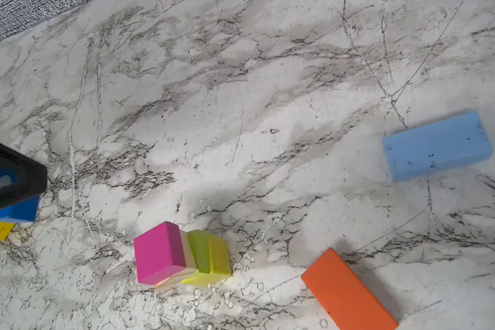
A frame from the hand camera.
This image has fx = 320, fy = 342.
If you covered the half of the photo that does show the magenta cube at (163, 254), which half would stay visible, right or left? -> right
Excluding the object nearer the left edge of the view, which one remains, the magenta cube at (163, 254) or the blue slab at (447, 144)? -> the blue slab
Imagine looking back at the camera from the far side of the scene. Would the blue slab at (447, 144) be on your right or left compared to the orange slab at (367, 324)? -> left
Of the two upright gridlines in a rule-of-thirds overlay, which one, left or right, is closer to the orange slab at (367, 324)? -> right
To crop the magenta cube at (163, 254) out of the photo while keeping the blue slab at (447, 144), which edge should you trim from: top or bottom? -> bottom
